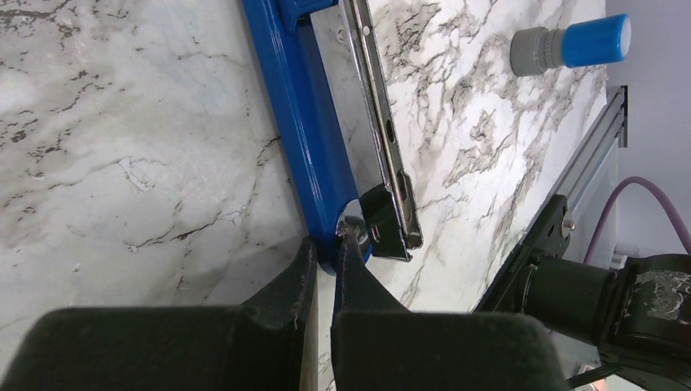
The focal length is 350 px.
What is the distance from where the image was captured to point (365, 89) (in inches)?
4.56

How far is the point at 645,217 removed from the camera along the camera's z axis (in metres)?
0.522

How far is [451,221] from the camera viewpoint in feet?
0.757

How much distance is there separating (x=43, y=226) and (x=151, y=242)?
27mm

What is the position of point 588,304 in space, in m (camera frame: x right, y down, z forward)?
(0.183, 0.080, 0.267)

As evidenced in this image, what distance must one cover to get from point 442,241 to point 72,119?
19.6 cm

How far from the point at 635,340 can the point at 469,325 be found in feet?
0.915

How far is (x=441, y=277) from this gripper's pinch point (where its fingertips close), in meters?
0.113

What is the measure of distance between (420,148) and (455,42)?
67 mm

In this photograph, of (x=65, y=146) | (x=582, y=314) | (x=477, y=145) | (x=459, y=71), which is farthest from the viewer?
(x=582, y=314)

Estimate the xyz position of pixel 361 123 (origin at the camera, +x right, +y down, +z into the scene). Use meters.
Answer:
(0.005, -0.028, 0.128)

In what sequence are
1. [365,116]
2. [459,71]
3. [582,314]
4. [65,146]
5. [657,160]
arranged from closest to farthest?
[65,146]
[365,116]
[459,71]
[582,314]
[657,160]

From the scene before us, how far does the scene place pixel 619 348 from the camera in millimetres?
242

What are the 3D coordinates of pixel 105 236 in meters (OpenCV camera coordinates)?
(-0.072, 0.011, 0.103)

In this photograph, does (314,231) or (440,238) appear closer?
(314,231)

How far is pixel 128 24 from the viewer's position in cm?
9.9

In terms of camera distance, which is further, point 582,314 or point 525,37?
point 582,314

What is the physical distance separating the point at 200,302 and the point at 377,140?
85 mm

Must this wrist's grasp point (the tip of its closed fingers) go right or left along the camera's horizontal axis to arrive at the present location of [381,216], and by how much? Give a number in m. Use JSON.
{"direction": "right", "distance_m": 0.020}

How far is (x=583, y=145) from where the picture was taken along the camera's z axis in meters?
0.400

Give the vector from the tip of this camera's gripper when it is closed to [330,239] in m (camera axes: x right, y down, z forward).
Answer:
(0.000, -0.004, -0.013)

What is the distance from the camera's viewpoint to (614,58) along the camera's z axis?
21.5cm

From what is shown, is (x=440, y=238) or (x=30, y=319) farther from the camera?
(x=440, y=238)

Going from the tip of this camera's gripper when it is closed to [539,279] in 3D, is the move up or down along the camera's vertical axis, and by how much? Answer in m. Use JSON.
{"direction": "down", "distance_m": 0.049}

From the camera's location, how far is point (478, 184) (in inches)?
9.76

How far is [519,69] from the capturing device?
0.255 meters

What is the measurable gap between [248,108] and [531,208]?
282mm
